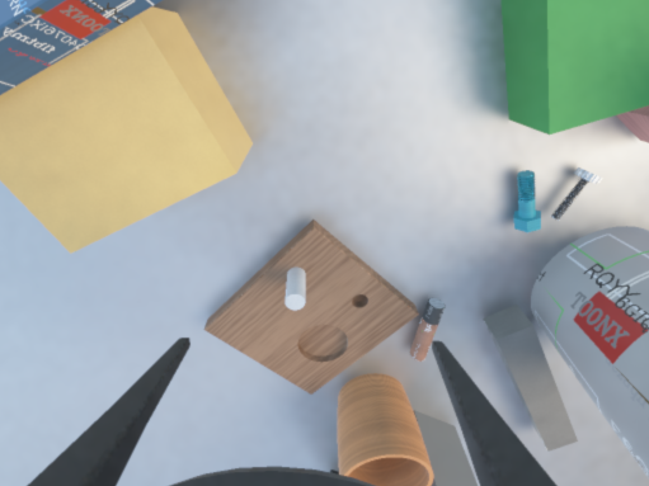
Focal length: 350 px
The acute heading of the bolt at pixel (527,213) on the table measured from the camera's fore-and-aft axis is 12°.
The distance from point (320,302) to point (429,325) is 69 millimeters.
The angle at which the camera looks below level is 59°.
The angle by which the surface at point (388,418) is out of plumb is 2°.
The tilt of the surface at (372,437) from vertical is 1°.
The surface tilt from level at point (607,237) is 86°.
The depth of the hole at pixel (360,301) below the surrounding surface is 6 millimeters.
